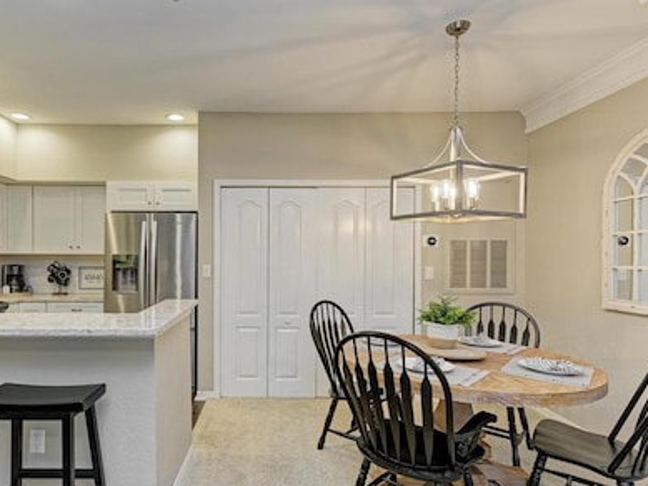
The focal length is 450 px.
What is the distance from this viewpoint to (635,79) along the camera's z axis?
3.19 metres

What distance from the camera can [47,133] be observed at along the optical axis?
4131 millimetres

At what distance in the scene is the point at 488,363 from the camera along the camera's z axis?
2494 millimetres

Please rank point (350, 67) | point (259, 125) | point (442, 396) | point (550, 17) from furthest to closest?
point (259, 125), point (350, 67), point (550, 17), point (442, 396)

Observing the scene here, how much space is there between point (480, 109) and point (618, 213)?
143 cm

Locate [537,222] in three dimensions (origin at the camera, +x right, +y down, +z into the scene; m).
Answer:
(1.75, -0.17, 4.15)

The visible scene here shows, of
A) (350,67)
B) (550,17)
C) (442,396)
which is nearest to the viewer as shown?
(442,396)

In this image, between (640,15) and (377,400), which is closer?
(377,400)

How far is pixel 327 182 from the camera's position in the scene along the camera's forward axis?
4.09 metres

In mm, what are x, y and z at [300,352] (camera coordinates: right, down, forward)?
(-236, 981, 4038)

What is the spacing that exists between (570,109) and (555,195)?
0.65 metres

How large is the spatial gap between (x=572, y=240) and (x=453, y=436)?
2356 mm

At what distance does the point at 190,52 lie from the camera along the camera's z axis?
280 cm

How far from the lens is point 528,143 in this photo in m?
4.33

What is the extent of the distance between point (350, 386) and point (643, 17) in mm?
2491

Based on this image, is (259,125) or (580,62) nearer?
(580,62)

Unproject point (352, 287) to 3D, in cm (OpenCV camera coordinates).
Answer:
(22, 40, 410)

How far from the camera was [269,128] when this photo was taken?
4.04 meters

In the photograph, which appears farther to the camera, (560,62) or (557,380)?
(560,62)

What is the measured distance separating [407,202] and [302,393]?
1.96 m

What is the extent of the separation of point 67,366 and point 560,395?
210cm

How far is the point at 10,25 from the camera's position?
2338 mm

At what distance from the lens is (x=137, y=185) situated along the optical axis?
13.4ft
